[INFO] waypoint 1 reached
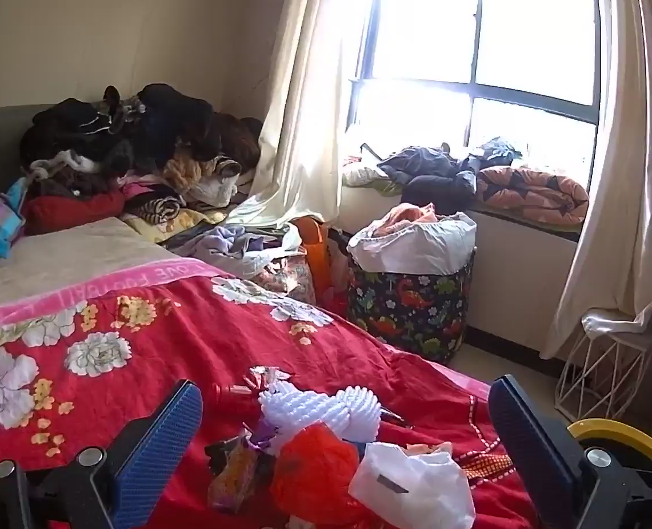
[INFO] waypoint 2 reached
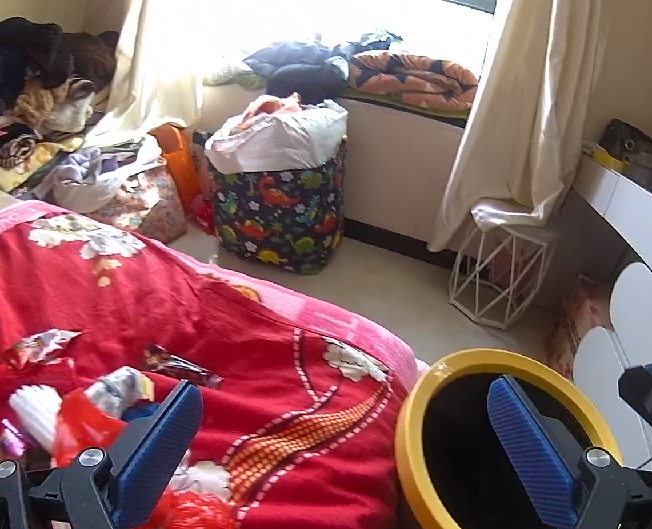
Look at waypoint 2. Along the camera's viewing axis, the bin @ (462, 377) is 35.0 cm out.
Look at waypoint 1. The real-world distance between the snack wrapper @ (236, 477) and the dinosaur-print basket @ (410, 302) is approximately 112.7 cm.
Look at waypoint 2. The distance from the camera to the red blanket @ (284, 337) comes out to 35.6 cm.
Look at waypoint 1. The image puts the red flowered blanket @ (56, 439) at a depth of 24.8 cm.
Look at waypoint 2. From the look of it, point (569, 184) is 106.8 cm from the camera.
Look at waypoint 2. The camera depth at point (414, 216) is 152.7 cm.
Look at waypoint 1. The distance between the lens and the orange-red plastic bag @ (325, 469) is 19.8 cm.
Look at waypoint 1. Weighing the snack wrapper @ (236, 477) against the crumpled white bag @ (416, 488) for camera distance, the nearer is the crumpled white bag.
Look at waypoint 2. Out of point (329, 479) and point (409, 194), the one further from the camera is point (409, 194).
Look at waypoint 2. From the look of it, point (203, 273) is 44.1 cm from the camera.
